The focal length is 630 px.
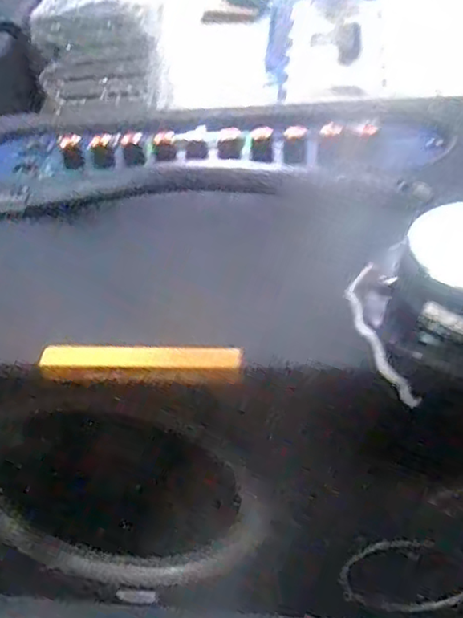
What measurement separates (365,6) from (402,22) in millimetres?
105

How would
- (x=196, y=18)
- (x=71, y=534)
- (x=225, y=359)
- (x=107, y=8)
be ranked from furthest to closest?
(x=196, y=18)
(x=107, y=8)
(x=71, y=534)
(x=225, y=359)

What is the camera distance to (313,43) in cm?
164.8

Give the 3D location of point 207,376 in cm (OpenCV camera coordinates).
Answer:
(-1.0, 2.7, 25.1)

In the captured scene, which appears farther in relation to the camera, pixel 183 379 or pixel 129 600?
pixel 129 600

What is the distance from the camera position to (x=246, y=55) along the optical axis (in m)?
2.121

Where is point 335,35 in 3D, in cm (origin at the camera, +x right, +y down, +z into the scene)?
(26.9, -71.2, 168.9)

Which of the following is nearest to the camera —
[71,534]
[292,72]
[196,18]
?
[71,534]

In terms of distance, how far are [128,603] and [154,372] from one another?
232 millimetres

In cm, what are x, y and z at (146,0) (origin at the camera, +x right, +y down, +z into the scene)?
(-20.7, -74.2, 152.6)

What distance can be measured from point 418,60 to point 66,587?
4.949 feet

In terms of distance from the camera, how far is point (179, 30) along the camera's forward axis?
6.859ft

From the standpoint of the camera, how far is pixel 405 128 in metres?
0.405

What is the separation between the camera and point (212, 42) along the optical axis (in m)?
2.132

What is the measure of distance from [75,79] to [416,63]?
0.818 meters

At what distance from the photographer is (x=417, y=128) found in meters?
0.402

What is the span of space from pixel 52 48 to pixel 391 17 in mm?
828

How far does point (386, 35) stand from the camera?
63.79 inches

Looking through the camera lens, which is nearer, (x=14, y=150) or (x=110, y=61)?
(x=14, y=150)

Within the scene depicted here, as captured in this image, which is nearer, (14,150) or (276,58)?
(14,150)

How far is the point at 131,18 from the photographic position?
4.600 feet

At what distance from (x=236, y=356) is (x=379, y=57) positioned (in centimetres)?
157.4

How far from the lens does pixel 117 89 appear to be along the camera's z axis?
1482 mm
